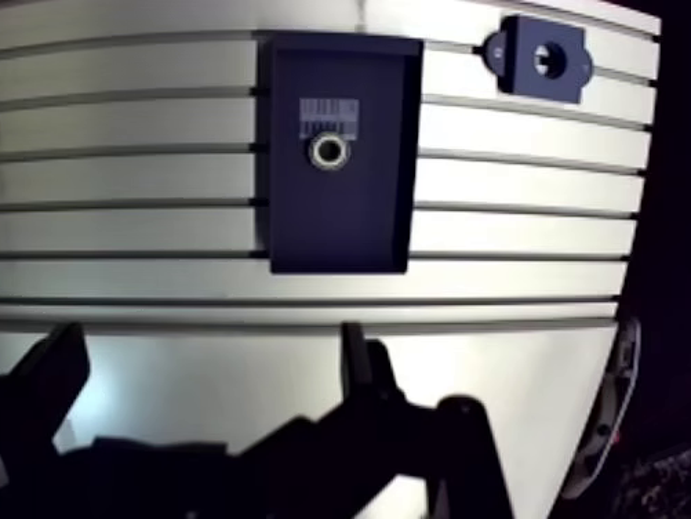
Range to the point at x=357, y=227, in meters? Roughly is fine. Approximately 0.49 meters.
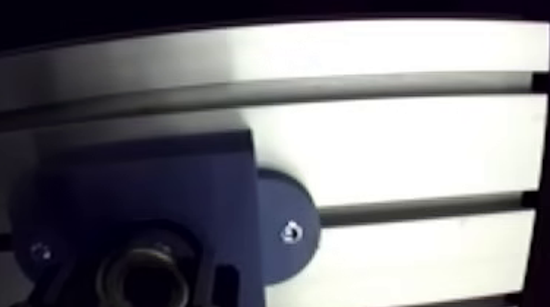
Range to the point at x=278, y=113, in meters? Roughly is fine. Approximately 0.20 meters.
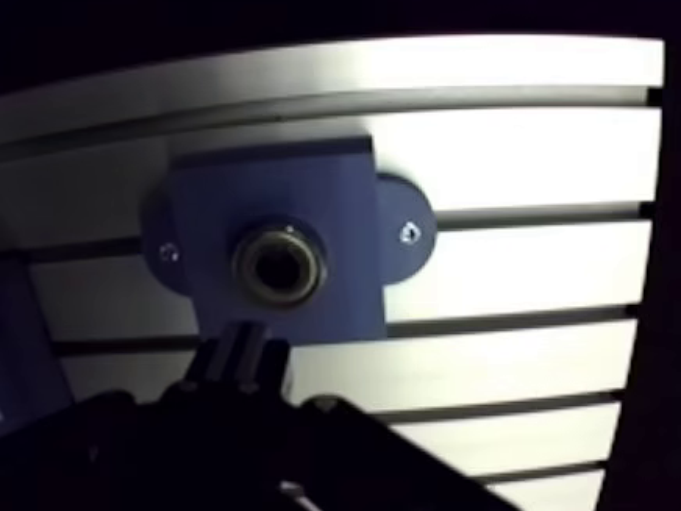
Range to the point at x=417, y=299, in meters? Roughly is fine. Approximately 0.25 meters.
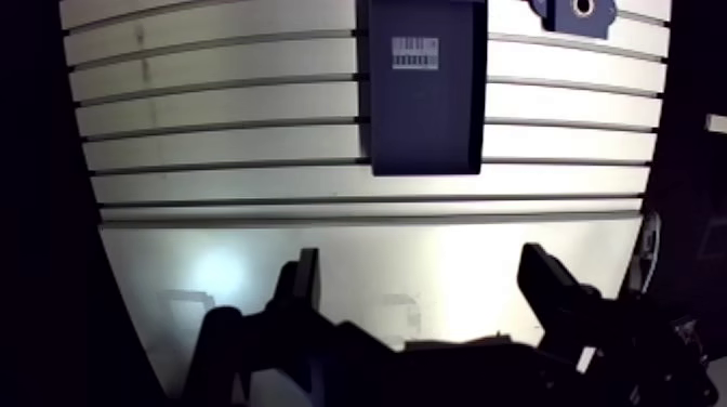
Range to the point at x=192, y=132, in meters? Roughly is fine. Approximately 0.48 meters.
